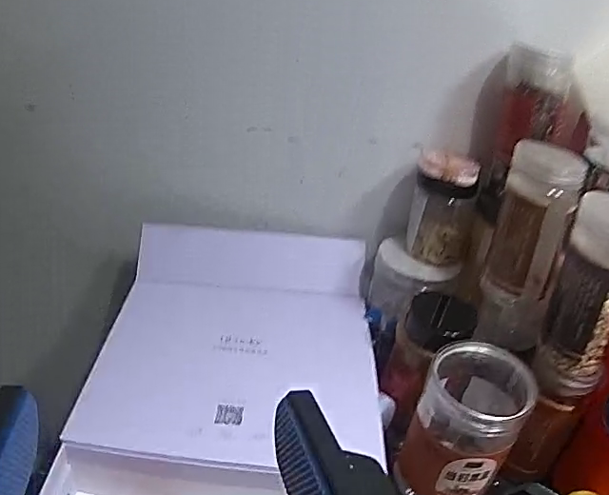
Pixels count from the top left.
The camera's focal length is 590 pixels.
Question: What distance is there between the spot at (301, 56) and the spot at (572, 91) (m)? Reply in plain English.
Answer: approx 0.246 meters

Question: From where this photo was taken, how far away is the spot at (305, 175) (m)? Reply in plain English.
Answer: Roughly 0.560 meters from the viewpoint.

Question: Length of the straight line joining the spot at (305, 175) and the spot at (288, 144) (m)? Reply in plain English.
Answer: roughly 0.035 meters

